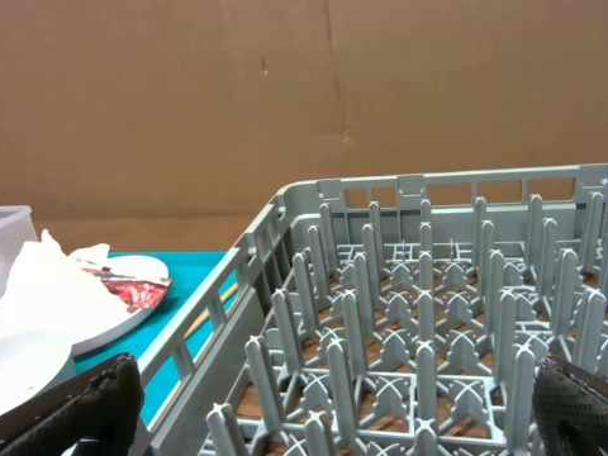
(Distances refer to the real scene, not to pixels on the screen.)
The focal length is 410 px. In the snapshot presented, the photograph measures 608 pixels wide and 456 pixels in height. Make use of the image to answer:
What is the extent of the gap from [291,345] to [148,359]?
109mm

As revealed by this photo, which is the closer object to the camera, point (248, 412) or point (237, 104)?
point (248, 412)

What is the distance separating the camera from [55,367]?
38.1 cm

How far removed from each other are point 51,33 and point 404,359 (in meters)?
0.72

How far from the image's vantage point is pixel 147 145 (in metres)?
0.71

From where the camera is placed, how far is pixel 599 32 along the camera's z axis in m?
0.45

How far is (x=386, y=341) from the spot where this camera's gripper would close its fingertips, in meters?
0.25

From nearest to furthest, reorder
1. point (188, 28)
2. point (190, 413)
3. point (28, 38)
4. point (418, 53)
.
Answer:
1. point (190, 413)
2. point (418, 53)
3. point (188, 28)
4. point (28, 38)

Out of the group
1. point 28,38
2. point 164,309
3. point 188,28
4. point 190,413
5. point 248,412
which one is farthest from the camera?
point 28,38

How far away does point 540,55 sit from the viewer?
481 mm

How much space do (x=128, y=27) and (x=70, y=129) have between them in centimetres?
23.1

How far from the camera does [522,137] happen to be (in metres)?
0.53

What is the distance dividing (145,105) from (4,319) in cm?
37.6

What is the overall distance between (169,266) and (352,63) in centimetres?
37.0

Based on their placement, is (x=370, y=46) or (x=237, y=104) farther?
(x=237, y=104)

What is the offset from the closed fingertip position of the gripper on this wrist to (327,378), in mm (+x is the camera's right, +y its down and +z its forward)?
(11, 76, 207)

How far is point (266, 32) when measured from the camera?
569mm

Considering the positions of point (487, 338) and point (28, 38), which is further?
point (28, 38)

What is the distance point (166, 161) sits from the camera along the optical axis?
2.355 feet

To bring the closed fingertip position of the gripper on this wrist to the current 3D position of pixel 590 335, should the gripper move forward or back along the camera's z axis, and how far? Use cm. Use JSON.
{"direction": "forward", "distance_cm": 15.7}

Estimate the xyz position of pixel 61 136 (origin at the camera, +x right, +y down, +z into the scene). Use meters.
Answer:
(-0.432, -0.165, 0.766)

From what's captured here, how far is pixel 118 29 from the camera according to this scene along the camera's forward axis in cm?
63.6

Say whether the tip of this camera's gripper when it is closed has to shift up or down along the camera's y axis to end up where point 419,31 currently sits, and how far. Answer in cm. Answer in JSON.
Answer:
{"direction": "up", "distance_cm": 28.6}

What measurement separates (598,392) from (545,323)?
304 mm

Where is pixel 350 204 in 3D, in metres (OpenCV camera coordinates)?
(0.057, -0.029, 0.501)

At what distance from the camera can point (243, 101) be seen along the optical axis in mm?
626

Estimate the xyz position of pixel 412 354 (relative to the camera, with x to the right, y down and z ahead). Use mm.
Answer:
(91, 106, 339)
